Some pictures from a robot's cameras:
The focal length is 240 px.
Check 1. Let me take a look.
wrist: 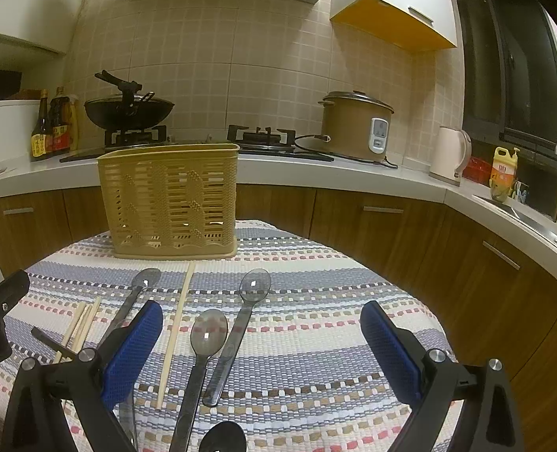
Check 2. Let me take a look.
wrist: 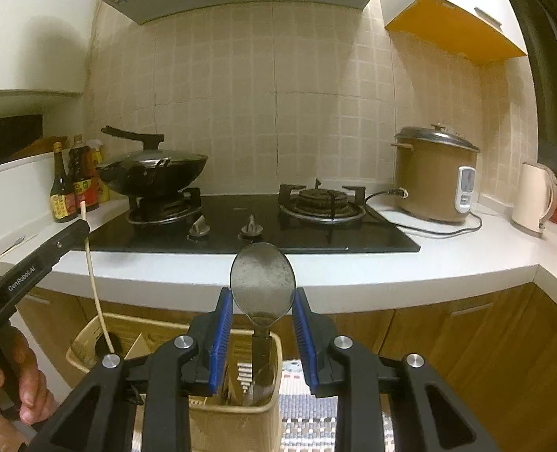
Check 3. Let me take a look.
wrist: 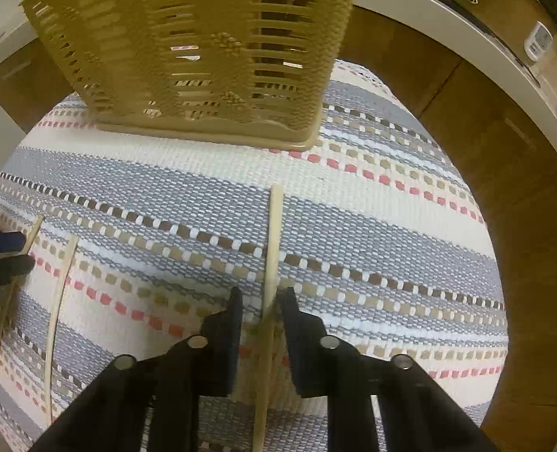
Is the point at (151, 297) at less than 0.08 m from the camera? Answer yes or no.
No
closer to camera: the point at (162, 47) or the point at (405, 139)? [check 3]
The point at (162, 47)
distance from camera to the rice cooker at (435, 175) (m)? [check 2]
0.515 m
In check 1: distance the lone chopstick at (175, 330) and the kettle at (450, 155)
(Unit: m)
1.084 m
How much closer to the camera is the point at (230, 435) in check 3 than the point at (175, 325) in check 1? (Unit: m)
0.102 m
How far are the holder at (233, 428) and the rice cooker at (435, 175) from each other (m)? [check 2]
0.640 m
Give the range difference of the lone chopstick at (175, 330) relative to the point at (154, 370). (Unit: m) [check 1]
0.043 m
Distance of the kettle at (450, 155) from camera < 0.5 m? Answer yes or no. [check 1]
No
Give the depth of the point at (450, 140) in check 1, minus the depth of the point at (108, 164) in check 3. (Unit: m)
0.634 m
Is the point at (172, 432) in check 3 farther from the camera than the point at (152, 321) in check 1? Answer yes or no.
No
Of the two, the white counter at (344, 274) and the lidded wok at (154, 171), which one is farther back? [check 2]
The lidded wok
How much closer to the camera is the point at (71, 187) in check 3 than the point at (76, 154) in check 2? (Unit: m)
0.470 m
